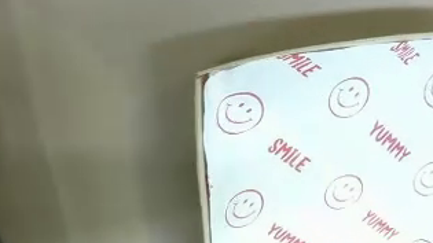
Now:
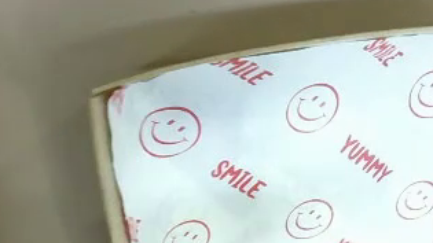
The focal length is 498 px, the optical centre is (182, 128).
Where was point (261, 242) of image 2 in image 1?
[304, 211]
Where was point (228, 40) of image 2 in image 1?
[287, 40]
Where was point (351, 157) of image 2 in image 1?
[378, 139]
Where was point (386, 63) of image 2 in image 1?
[407, 62]
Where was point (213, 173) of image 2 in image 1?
[270, 149]
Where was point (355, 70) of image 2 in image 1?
[383, 67]
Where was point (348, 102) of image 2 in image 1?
[376, 93]
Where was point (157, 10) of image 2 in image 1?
[232, 15]
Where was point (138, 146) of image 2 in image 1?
[214, 124]
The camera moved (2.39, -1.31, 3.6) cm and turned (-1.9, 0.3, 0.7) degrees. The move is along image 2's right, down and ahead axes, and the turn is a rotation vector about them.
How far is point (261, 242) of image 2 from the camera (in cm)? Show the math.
In image 1: (304, 211)
Lens distortion: small
With the camera's turn undone = (304, 211) rotated by (1.9, -0.3, -0.7) degrees = (302, 193)
Disparity in y = 193 - 242 = -49 px
Pixels from centre = 193 - 128 = 65 px
Depth = (focal length × move down - pixels from centre × move ahead) / disparity = (498 × (-1.31) - 65 × 3.6) / (-49) = (-652.38 - 234) / (-49) = -886.38 / (-49) = 18.1 cm
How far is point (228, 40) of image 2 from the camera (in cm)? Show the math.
In image 1: (287, 40)
Lens distortion: small
With the camera's turn undone = (287, 40) rotated by (1.9, -0.3, -0.7) degrees = (284, 22)
Disparity in x = 284 - 228 = 56 px
Pixels from centre = 284 - 182 = 102 px
Depth = (focal length × move right - pixels from centre × move ahead) / disparity = (498 × 2.39 - 102 × 3.6) / 56 = (1190.22 - 367.2) / 56 = 823.02 / 56 = 14.7 cm
